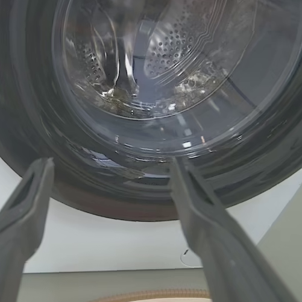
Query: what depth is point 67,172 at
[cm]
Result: 37.0 cm
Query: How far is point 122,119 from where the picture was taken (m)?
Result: 0.395 m
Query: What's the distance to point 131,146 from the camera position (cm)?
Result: 40.3 cm
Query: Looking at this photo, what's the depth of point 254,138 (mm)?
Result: 417 mm
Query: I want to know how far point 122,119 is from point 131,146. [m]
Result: 0.040 m
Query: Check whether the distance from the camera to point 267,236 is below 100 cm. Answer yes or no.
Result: Yes
